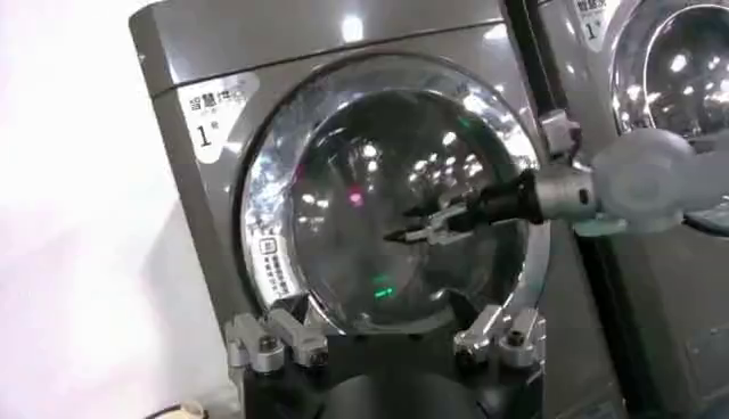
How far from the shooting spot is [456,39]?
2.356ft

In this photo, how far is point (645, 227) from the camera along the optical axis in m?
0.37

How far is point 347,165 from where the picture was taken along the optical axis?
696mm

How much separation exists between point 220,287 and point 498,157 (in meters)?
0.54

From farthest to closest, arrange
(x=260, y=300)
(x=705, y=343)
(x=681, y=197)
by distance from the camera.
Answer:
(x=705, y=343)
(x=260, y=300)
(x=681, y=197)

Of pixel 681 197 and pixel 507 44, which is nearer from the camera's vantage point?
pixel 681 197

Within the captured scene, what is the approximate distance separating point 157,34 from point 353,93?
0.31 metres

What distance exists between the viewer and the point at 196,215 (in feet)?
1.97

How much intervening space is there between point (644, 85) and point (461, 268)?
1.993 ft

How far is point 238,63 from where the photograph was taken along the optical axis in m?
0.60

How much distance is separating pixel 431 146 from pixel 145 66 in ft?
1.65

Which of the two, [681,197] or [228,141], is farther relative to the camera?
[228,141]

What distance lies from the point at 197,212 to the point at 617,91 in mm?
906

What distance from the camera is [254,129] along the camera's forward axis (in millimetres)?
603

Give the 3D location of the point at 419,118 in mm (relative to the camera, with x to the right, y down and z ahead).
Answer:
(107, -169, 696)

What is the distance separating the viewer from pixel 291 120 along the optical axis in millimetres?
610

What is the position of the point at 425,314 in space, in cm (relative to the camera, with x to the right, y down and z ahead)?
(11.7, 19.3, 69.3)

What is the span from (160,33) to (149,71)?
2.37 inches

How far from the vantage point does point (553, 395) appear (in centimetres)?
73.6

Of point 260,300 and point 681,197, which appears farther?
point 260,300

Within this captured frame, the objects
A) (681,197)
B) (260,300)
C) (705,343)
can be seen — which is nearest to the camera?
(681,197)

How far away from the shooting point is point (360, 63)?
63.9cm

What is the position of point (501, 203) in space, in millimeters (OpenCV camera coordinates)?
(157, -8, 422)
